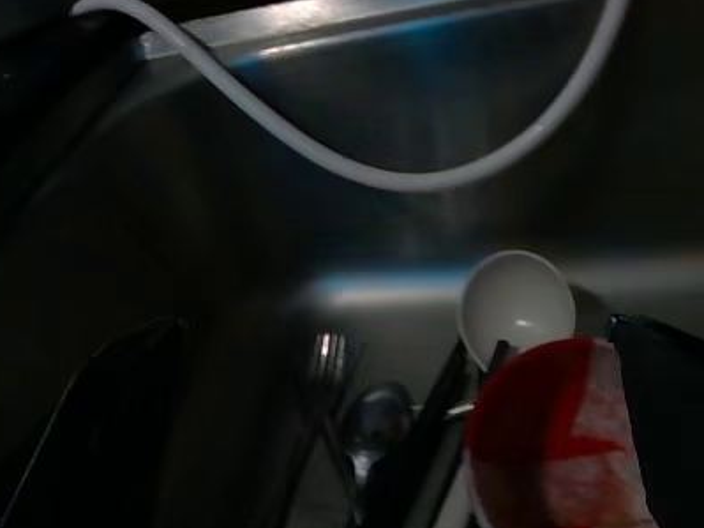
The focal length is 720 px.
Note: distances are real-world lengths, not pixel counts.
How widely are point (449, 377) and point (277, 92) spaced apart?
0.663ft

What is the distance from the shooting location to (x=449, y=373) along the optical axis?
1.474ft

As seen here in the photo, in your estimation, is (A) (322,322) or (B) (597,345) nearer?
(B) (597,345)

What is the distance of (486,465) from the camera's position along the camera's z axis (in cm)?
35.9

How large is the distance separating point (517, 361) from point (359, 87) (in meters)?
0.18

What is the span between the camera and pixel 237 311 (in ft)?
1.61

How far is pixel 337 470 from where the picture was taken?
437mm

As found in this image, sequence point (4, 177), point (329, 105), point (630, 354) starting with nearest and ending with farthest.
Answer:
1. point (630, 354)
2. point (4, 177)
3. point (329, 105)

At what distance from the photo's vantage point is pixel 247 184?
0.45 metres

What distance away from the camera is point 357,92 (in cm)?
41.7

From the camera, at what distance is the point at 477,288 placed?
17.49 inches

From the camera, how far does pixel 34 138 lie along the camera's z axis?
373 millimetres

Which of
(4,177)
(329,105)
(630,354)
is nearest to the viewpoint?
(630,354)

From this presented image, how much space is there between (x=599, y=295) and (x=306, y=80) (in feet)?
0.75

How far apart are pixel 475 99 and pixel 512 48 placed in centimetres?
3.6

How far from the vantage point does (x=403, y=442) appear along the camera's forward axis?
42.4cm

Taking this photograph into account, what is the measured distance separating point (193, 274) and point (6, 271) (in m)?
0.14

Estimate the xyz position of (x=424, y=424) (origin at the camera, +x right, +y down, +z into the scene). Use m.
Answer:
(0.042, 0.093, 0.424)

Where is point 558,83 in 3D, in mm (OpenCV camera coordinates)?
(113, -99, 391)

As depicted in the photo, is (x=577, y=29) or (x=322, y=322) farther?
(x=322, y=322)

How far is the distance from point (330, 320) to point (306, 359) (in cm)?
3.2

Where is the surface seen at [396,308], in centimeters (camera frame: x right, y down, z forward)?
(3.0, 2.9, 49.2)

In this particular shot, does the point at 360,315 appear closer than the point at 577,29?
No
